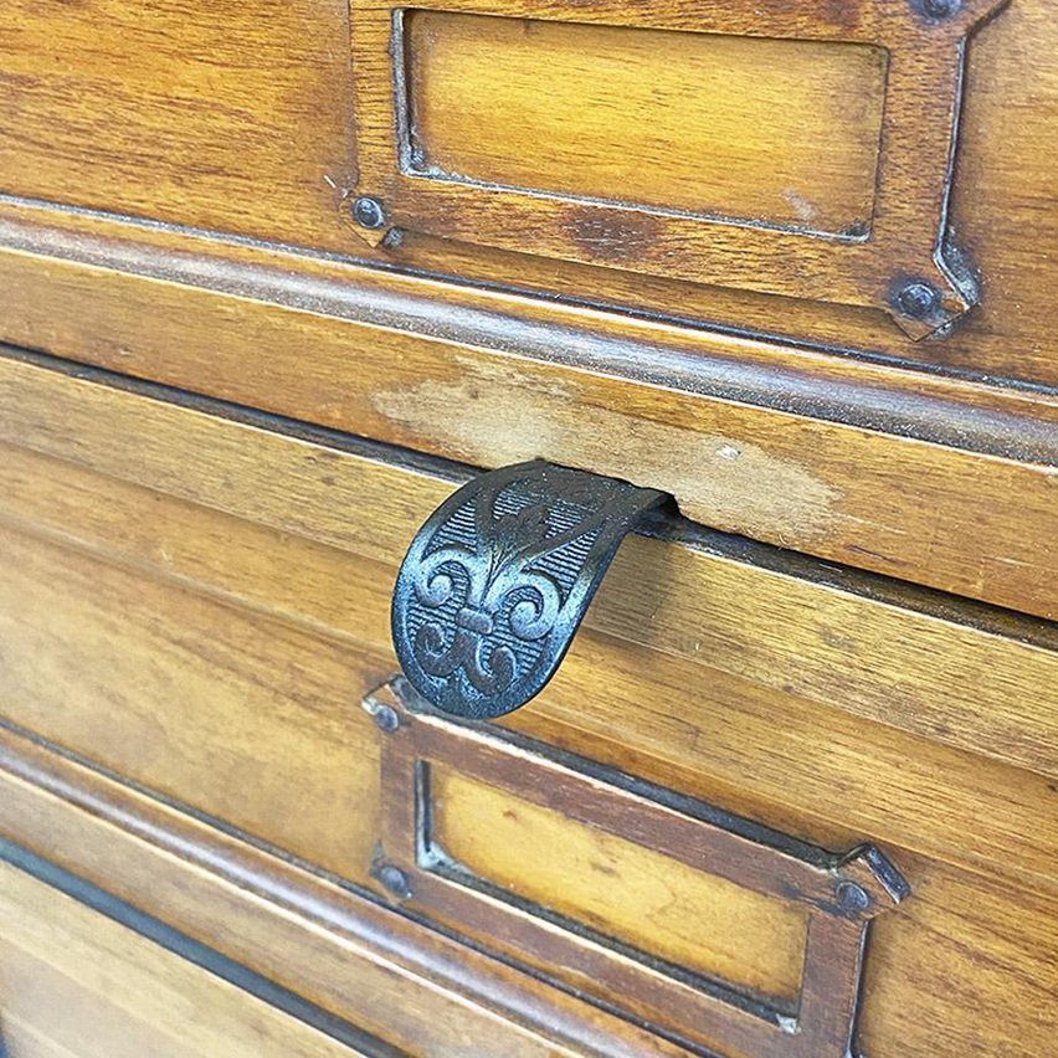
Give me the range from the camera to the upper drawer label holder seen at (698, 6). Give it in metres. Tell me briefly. Roughly 0.248 metres from the viewpoint.
